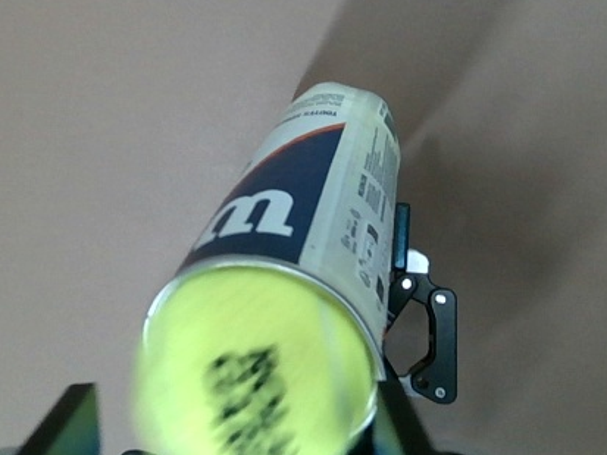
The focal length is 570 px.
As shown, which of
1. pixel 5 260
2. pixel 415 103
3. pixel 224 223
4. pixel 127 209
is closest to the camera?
pixel 224 223

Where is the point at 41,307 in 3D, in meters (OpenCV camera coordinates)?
(-0.221, 0.068, 0.472)

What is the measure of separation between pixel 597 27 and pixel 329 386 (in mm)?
263

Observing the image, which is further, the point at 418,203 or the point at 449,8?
the point at 418,203

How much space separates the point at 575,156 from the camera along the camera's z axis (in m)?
0.335

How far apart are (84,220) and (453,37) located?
286mm

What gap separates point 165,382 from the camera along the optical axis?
0.138 meters

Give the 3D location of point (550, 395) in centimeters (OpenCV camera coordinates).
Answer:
(17.5, 11.9, 42.0)

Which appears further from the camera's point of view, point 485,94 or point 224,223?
point 485,94

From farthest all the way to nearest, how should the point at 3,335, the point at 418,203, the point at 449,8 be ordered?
the point at 3,335 > the point at 418,203 > the point at 449,8

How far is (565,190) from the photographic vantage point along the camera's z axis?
345 millimetres

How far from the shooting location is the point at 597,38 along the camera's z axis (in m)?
0.303

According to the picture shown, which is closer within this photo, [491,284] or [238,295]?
[238,295]

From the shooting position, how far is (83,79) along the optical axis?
0.358 meters

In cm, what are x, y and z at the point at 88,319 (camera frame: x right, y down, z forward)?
(-17.9, 7.6, 46.9)

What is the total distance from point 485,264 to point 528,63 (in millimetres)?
131

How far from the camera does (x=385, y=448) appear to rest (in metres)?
0.142

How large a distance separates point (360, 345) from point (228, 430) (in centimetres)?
3.7

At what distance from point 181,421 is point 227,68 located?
0.247m

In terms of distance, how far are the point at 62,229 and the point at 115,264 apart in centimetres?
4.8

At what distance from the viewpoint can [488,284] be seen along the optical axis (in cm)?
38.4

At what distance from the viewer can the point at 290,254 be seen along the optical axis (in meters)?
0.138

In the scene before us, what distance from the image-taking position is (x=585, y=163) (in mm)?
336
